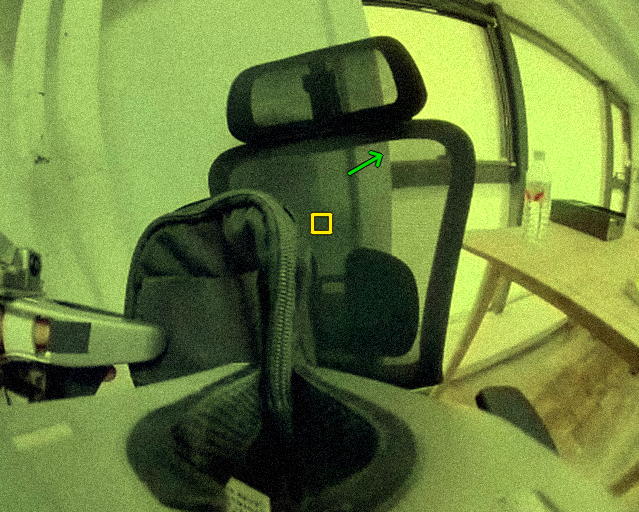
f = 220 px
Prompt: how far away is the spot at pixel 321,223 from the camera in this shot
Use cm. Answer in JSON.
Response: {"value_cm": 41.6}

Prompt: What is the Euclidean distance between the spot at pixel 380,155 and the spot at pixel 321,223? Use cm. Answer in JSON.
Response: {"value_cm": 16.8}

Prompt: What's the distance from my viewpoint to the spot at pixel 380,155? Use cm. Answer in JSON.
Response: {"value_cm": 38.5}

